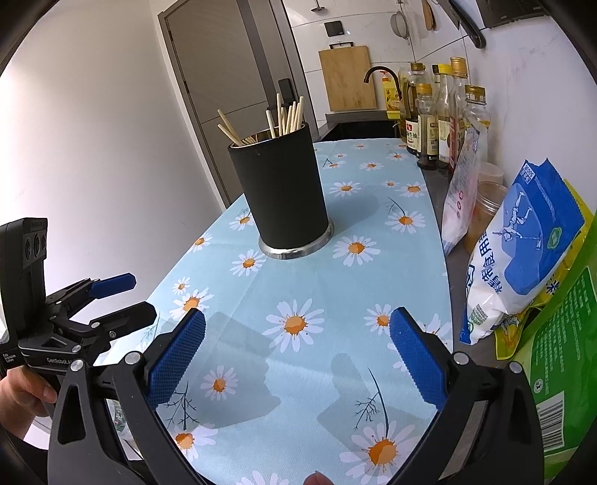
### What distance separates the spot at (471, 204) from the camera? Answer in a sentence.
The camera's distance to the spot at (471, 204) comes out to 7.8 inches.

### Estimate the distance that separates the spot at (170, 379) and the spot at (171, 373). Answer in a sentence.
The actual distance between the spot at (170, 379) and the spot at (171, 373) is close to 0.1 inches.

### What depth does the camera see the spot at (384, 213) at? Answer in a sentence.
From the viewpoint of this photo, the spot at (384, 213) is 13.7 inches away.

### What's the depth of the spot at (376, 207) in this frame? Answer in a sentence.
Seen from the camera, the spot at (376, 207) lies at a depth of 14.4 inches.

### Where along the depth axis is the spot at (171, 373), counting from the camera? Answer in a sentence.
From the viewpoint of this photo, the spot at (171, 373) is 2.8 inches away.

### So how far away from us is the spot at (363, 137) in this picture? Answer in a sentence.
The z-distance from the camera to the spot at (363, 137) is 41.1 inches.

